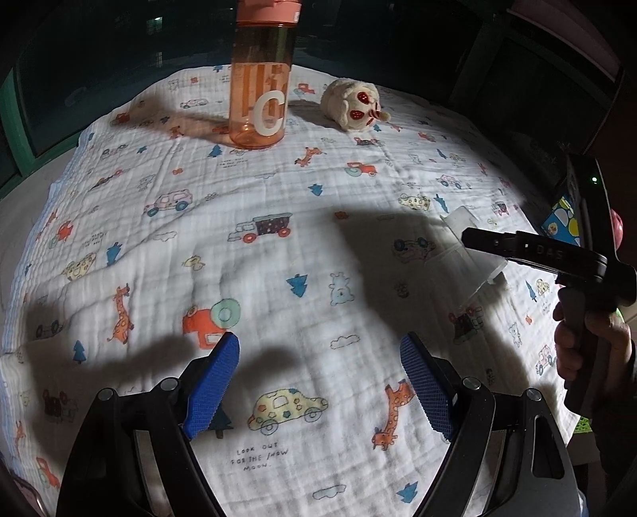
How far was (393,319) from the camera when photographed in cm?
18.0

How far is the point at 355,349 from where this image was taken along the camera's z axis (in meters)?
0.163

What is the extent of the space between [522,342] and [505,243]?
0.131 m

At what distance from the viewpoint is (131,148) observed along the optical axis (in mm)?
245

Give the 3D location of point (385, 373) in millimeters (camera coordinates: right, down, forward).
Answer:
(47, 72, 156)

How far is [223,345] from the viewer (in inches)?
3.98

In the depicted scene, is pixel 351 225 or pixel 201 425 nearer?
pixel 201 425

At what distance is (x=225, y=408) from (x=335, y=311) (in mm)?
102

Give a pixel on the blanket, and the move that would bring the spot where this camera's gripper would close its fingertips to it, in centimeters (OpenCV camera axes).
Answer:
(278, 199), offset (-3.8, -10.3, 9.7)

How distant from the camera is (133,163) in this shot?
0.749ft

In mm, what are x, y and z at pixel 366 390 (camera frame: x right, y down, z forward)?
(33, 80, 148)

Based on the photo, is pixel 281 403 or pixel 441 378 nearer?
pixel 441 378

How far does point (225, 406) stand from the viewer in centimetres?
12.8

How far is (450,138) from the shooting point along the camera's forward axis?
437 millimetres

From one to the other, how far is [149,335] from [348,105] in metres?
0.360

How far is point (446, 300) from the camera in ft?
0.652

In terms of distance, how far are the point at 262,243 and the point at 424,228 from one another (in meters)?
0.168

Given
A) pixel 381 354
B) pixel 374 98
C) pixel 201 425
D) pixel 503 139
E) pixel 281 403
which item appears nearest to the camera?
pixel 201 425
